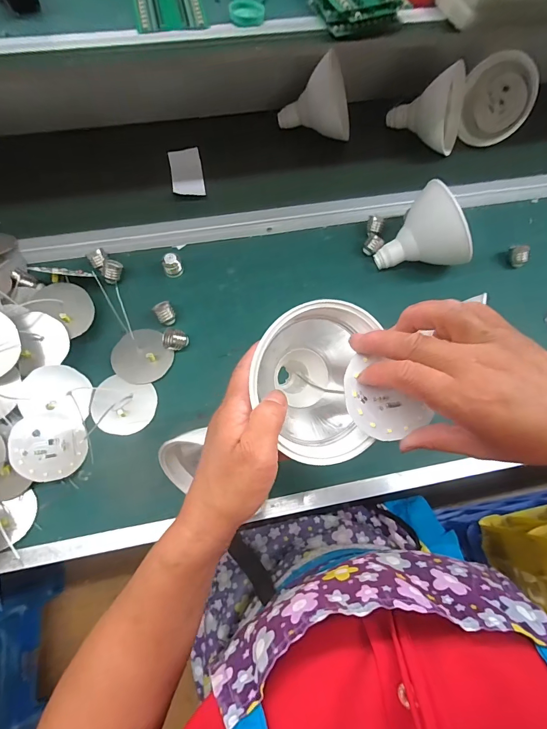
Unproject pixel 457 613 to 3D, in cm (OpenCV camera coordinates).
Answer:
(11.4, 15.4, 21.7)

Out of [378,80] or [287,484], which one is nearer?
[287,484]

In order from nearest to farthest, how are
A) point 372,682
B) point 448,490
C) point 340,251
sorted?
point 372,682, point 340,251, point 448,490

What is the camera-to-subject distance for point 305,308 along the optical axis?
253mm

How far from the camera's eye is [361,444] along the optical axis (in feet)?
0.878

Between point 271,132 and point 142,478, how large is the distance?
1.932ft

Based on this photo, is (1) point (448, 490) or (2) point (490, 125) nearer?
(2) point (490, 125)

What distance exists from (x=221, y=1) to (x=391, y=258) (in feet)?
2.259

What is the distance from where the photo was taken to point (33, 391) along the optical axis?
0.392 m

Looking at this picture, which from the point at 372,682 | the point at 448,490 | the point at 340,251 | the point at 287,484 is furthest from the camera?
the point at 448,490

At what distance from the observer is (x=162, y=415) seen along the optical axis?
432 mm

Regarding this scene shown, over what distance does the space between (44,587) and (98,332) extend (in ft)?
3.022

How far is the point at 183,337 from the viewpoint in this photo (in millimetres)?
444

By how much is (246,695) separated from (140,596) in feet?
0.271

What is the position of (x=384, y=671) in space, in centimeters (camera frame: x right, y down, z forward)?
(6.2, 17.1, 19.4)

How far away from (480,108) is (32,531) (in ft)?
3.006

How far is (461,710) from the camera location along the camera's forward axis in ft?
0.589

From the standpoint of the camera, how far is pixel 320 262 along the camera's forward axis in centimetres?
52.1

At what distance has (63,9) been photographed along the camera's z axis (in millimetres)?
705

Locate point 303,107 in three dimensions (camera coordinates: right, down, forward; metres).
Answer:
(0.048, -0.406, 0.579)

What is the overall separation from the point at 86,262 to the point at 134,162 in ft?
0.695

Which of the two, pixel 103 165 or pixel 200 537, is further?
pixel 103 165

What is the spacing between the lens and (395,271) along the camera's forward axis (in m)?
0.524
